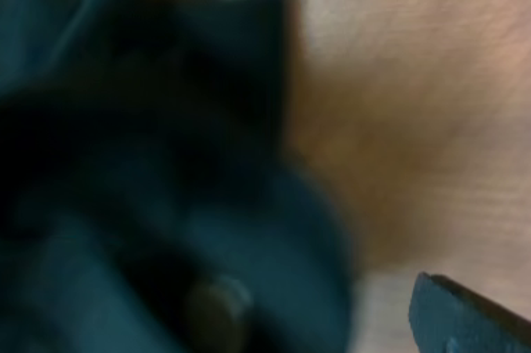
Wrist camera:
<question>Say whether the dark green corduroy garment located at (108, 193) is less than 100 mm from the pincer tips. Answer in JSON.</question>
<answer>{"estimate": true}</answer>
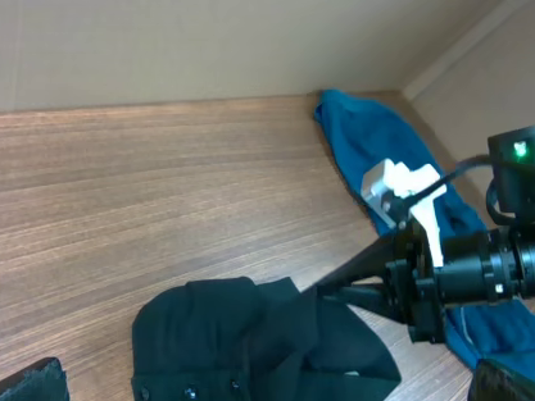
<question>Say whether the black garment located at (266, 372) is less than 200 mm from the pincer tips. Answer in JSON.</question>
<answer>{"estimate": false}</answer>
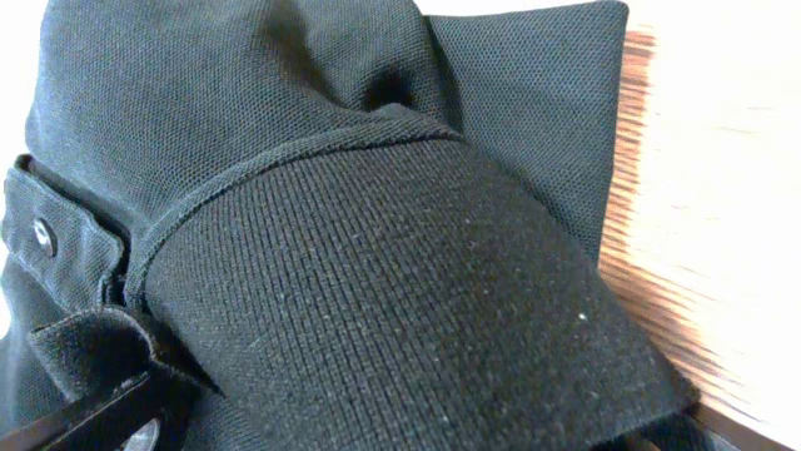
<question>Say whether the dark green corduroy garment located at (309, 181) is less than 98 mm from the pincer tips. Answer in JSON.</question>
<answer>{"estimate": true}</answer>
